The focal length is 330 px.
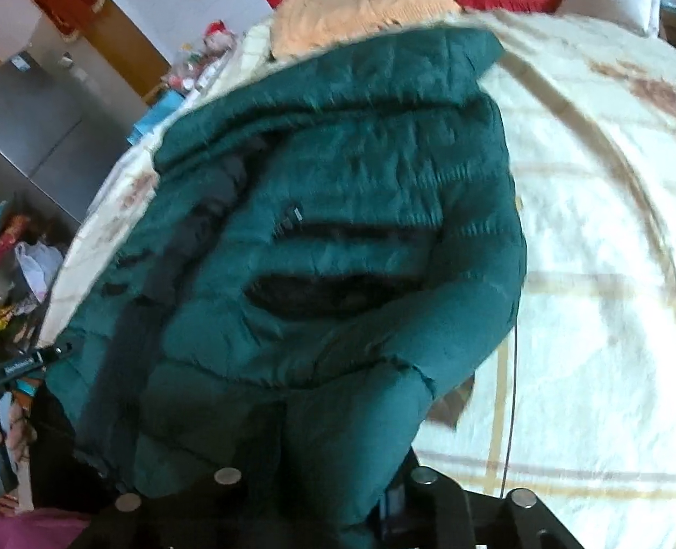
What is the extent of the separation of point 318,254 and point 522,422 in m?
0.139

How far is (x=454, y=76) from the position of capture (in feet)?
0.779

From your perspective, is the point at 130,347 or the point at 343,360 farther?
the point at 130,347

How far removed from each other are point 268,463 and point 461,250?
0.120 m

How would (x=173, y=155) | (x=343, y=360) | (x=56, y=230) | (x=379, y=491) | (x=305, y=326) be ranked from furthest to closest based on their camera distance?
(x=56, y=230) → (x=173, y=155) → (x=305, y=326) → (x=343, y=360) → (x=379, y=491)

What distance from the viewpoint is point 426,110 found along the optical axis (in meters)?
0.249

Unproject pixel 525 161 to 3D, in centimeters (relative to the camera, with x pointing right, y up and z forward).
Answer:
(13.7, 8.8, 20.7)

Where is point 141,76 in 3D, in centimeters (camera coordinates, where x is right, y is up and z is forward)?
(-106.7, 120.0, 140.8)

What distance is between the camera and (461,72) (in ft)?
0.794

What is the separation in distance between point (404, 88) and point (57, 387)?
0.448 meters

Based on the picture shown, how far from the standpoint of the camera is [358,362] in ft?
0.361

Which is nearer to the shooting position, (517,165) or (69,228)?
(517,165)

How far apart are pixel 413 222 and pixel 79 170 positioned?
196.5cm

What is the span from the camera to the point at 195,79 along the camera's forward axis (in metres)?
1.161

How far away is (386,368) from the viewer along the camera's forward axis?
0.327 feet

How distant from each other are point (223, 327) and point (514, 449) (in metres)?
0.166

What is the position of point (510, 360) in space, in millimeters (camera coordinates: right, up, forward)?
(82, -38, 139)

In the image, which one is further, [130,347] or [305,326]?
[130,347]

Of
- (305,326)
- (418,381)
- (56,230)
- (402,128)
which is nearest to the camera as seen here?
(418,381)

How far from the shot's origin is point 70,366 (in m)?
0.248

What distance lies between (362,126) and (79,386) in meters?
0.353

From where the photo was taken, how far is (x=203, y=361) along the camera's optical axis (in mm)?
175

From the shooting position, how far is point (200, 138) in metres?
0.347
